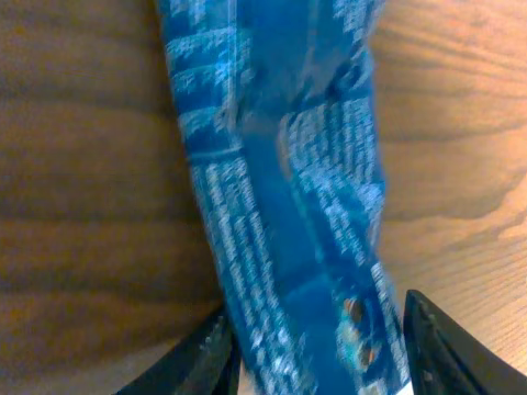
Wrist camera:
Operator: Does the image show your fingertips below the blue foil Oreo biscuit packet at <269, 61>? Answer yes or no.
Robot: yes
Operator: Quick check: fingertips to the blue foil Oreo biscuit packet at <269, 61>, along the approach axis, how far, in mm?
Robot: 15
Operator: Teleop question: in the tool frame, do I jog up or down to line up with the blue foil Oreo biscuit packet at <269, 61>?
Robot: up
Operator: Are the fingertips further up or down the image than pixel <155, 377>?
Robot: up
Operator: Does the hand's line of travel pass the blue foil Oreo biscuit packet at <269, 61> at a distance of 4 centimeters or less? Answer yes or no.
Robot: no
